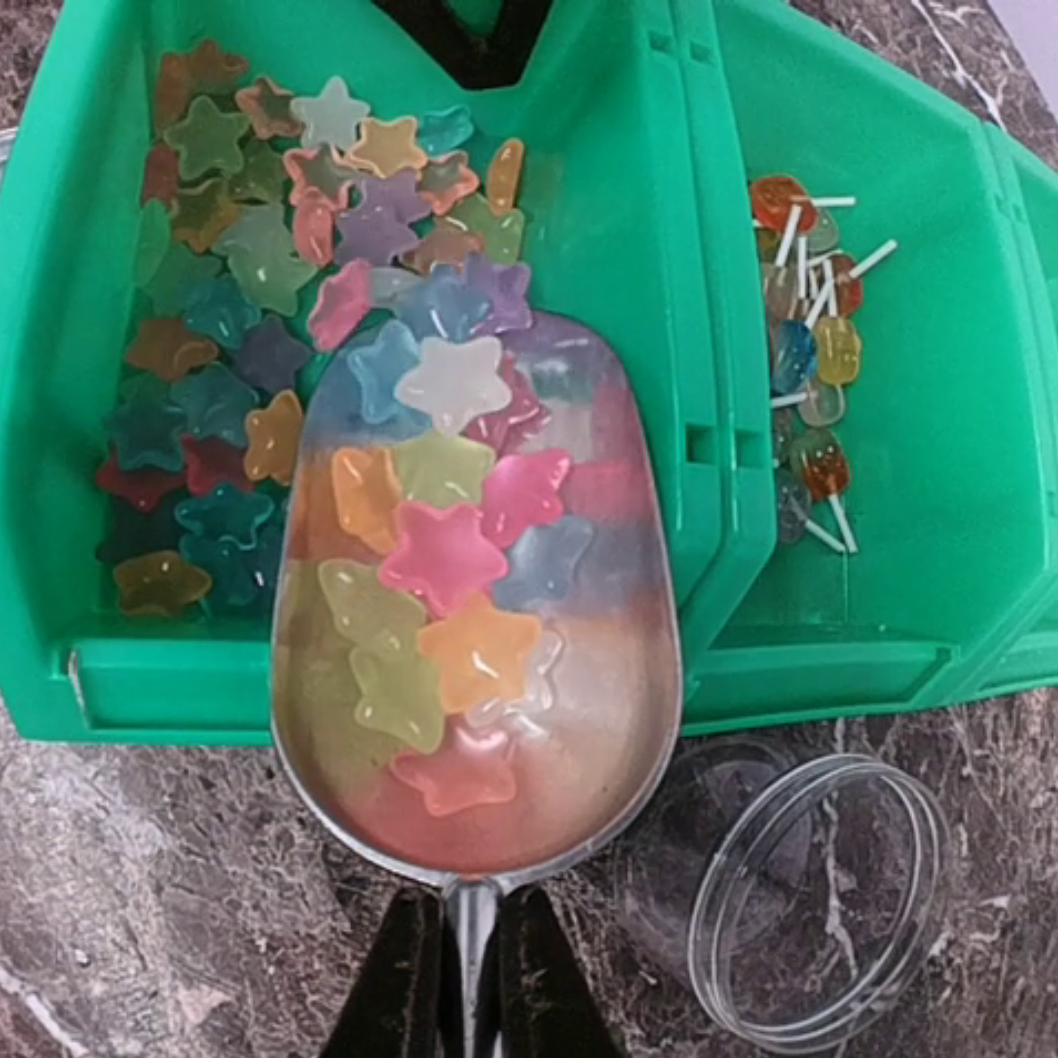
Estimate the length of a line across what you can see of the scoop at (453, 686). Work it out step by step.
Physical size ≈ 5.6 cm
Endpoints: (276, 686), (679, 686)
Size in the image = 679 - 276 = 403 px
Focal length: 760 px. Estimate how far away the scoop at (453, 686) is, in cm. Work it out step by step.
Distance from the camera = focal length × physical size / size in the image = 760 × 5.6 / 403 = 10.6 cm
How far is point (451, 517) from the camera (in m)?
0.112
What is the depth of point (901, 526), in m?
0.204
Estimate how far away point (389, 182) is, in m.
0.177
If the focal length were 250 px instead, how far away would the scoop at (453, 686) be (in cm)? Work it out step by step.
Distance from the camera = focal length × physical size / size in the image = 250 × 5.6 / 403 = 3.5 cm
